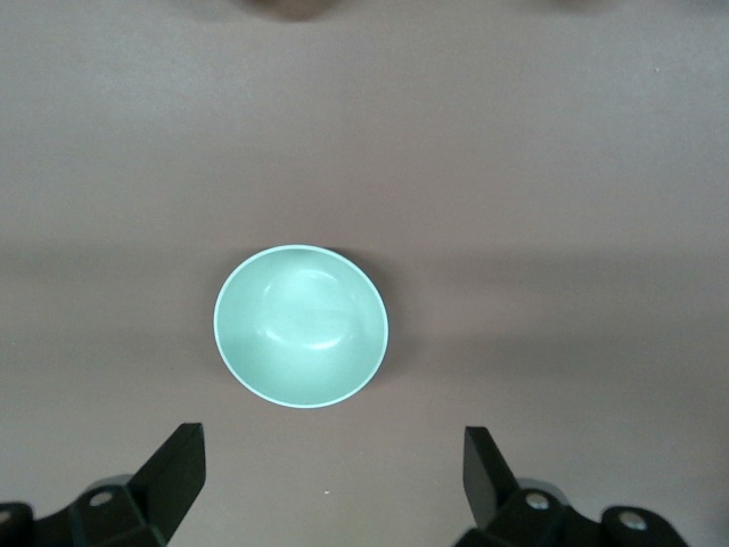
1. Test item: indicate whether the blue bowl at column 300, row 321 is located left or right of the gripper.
left
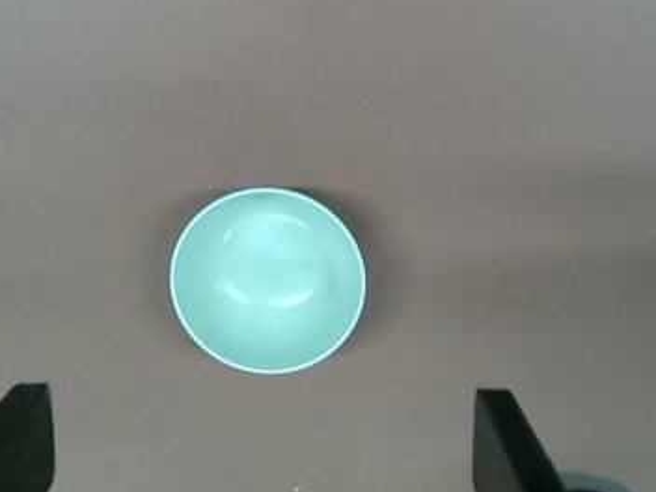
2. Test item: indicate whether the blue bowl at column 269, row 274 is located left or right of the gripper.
left
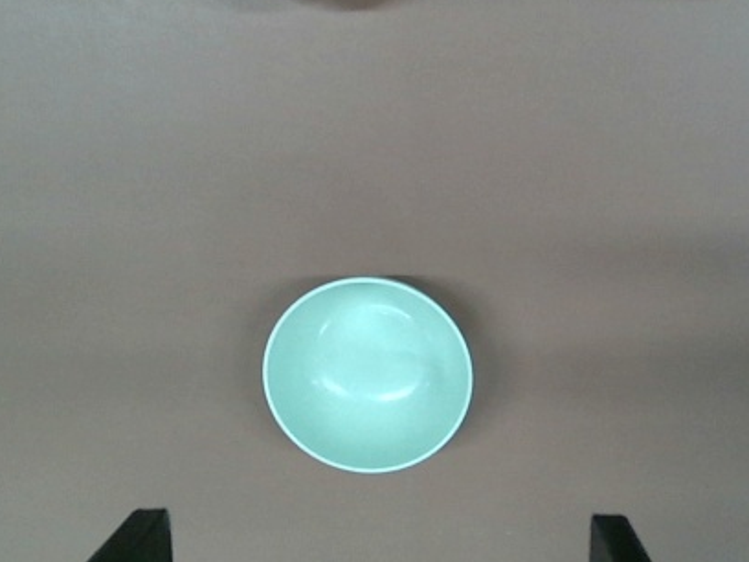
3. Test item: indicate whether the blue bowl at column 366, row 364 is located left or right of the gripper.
left
